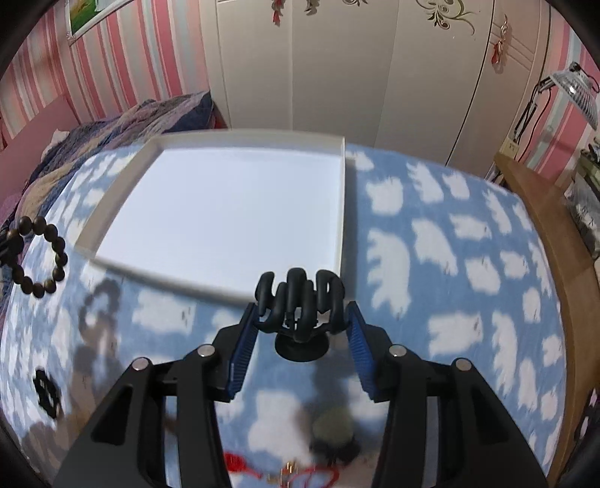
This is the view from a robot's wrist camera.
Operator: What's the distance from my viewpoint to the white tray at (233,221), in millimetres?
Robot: 254 millimetres.
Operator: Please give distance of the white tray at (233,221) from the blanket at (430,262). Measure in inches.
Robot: 9.0 inches.
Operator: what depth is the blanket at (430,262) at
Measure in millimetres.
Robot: 228 millimetres.
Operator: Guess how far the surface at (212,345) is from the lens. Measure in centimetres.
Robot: 7.8 centimetres.
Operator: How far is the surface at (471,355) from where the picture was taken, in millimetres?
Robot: 169 millimetres.
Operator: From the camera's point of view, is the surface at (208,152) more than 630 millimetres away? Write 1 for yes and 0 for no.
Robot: 0
